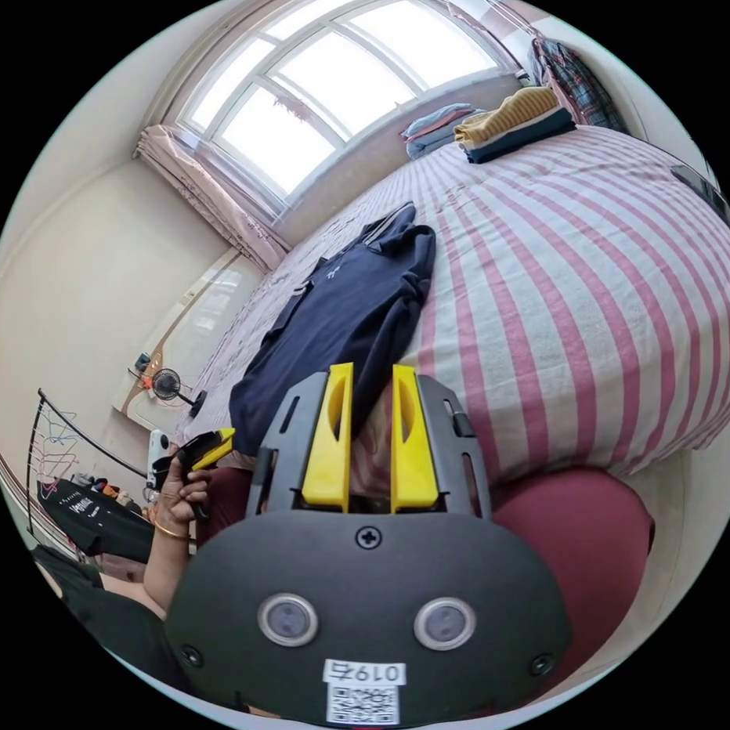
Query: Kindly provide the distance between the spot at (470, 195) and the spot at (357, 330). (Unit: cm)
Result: ~45.3 cm
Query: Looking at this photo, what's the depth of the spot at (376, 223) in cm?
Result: ~68.6 cm
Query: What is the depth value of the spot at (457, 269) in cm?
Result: ~27.9 cm
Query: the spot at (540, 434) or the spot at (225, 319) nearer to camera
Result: the spot at (540, 434)
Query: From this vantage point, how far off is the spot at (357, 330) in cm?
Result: ~27.3 cm
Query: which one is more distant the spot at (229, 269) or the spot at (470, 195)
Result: the spot at (229, 269)
